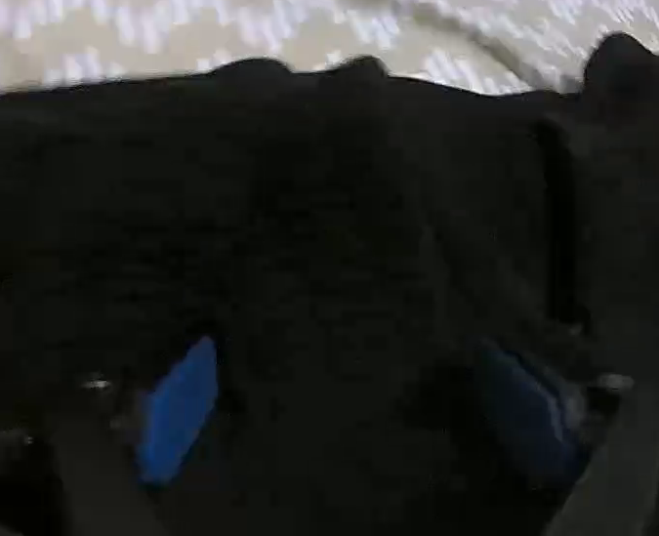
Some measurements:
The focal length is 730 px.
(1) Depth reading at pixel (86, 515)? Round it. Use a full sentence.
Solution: The depth of pixel (86, 515) is 7 cm.
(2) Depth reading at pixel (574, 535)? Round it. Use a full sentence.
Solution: The depth of pixel (574, 535) is 6 cm.
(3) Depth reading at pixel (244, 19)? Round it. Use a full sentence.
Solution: The depth of pixel (244, 19) is 22 cm.
